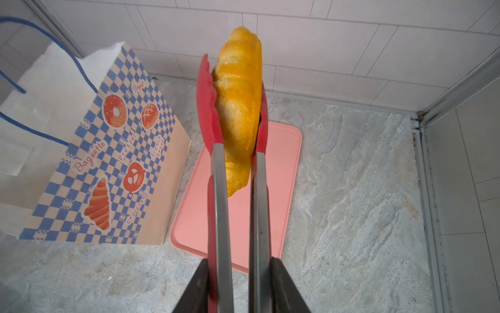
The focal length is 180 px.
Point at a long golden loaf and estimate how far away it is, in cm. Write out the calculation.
Location: (237, 73)
Opposite edges: (236, 28), (236, 190)
Size in the image = 190 - 28 = 162 px
Physical size ≈ 10.4 cm
Depth = focal length · physical size / size in the image = 180 · 10.4 / 162 = 11.6 cm
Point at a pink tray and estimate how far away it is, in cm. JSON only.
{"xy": [190, 226], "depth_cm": 43.8}
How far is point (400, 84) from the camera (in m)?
0.48
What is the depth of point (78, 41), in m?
0.62
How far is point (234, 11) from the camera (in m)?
0.43
